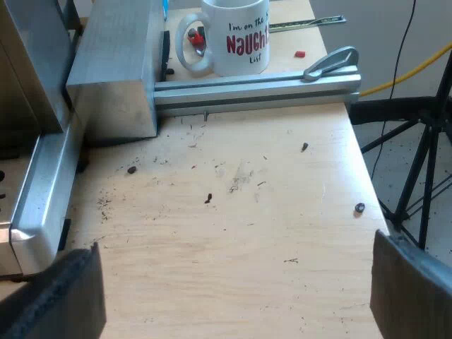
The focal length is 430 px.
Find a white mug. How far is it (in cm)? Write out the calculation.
Position in the image: (236, 24)
Opposite edges: (176, 38), (268, 38)
Apparent size = 268 - 176 = 92 px
Real size ≈ 11.6 cm
Depth = focal length * real size / apparent size = 430 * 11.6 / 92 = 54.2 cm
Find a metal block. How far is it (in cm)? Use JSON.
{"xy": [115, 72], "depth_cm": 44.4}
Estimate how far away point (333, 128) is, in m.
0.487
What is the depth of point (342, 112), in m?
0.504
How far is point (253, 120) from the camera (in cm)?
50.6
